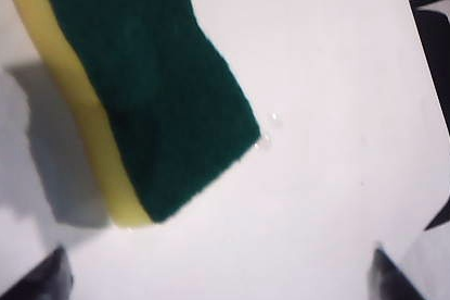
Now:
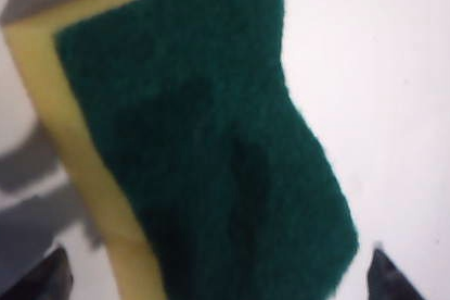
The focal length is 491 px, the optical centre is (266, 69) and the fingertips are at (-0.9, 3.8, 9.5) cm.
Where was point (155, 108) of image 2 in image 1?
[97, 6]
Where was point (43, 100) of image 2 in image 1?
[27, 8]
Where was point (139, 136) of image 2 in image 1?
[87, 24]
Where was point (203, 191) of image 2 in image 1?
[133, 66]
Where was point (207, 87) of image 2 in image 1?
[132, 2]
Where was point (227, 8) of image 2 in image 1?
out of view
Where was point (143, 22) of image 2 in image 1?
out of view
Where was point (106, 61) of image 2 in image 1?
out of view
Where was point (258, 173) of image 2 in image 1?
[174, 63]
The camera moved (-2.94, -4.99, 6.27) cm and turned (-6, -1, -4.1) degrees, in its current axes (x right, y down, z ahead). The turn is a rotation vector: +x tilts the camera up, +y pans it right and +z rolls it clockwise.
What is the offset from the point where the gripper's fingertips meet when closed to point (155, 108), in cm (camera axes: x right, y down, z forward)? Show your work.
Match in image 1: (97, 6)
Lens distortion: small
With the camera's turn undone = (97, 6) rotated by (6, 1, 4.1) degrees = (110, -59)
Shift in y = -59 − 108 = -167 px
Pixels from centre = -59 − 69 = -128 px
Depth = (focal length × move down − pixels from centre × move ahead) / shift = (491 × (-4.99) − (-128) × 6.27) / (-167) = (-2450.09 − (-802.56)) / (-167) = -1647.53 / (-167) = 9.9 cm
Right of the camera = (x − centre x) × depth / focal length = (155 − 266) × 9.9 / 491 = -2.2 cm
Down from the camera = (y − centre y) × depth / focal length = (108 − 69) × 9.9 / 491 = 0.8 cm
Offset = (right, down, depth) − fingertips = (-2.2, 0.8, 9.9) − (-0.9, 3.8, 9.5) = (-1.3, -3.0, 0.4) cm
Between the fingers? no
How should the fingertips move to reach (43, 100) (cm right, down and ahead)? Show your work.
Match in image 1: (27, 8)
Lens distortion: small
With the camera's turn undone = (27, 8) rotated by (6, 1, 4.1) degrees = (40, -61)
Shift in y = -61 − 100 = -161 px
Pixels from centre = -61 − 69 = -130 px
Depth = (focal length × move down − pixels from centre × move ahead) / shift = (491 × (-4.99) − (-130) × 6.27) / (-161) = (-2450.09 − (-815.1)) / (-161) = -1634.99 / (-161) = 10.2 cm
Right of the camera = (x − centre x) × depth / focal length = (43 − 266) × 10.2 / 491 = -4.6 cm
Down from the camera = (y − centre y) × depth / focal length = (100 − 69) × 10.2 / 491 = 0.6 cm
Offset = (right, down, depth) − fingertips = (-4.6, 0.6, 10.2) − (-0.9, 3.8, 9.5) = (-3.7, -3.2, 0.7) cm
Between the fingers? no
